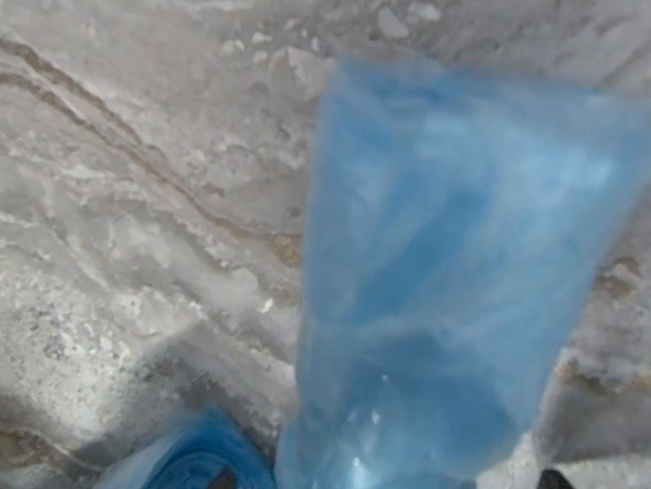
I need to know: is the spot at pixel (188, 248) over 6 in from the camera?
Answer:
no
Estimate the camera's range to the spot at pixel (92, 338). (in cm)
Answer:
Its depth is about 13.5 cm.
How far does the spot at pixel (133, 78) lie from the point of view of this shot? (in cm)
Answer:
10.1 cm, roughly.
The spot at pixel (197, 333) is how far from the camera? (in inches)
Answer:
4.8 in, roughly.
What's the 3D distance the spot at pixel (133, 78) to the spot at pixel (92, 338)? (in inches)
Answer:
That's roughly 2.6 in.
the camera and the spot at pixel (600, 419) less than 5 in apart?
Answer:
yes
